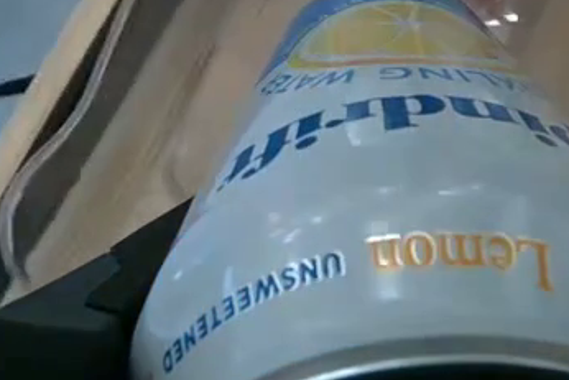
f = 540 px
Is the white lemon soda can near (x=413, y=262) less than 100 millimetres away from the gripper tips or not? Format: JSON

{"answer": true}

